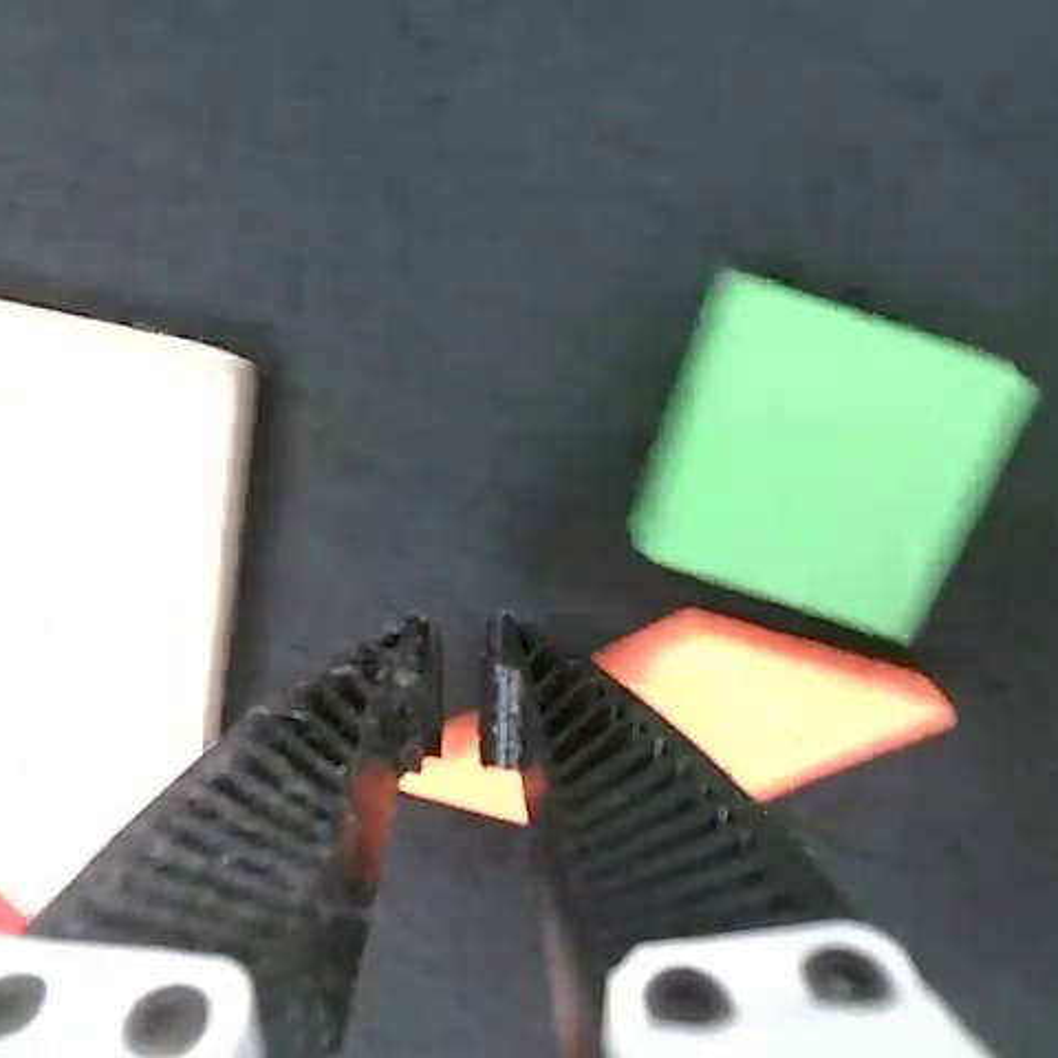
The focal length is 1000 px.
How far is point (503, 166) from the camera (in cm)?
11.8
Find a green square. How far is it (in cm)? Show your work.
Location: (836, 441)
Edges: (785, 601), (880, 317)
Size in pixels = √((880 − 785)² + (601 − 317)²) = 299 px
Physical size ≈ 3.7 cm
Depth = focal length × physical size ÷ size in pixels = 1000 × 3.7 ÷ 299 = 12.4 cm
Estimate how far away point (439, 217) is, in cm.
12.0
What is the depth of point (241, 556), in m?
0.136
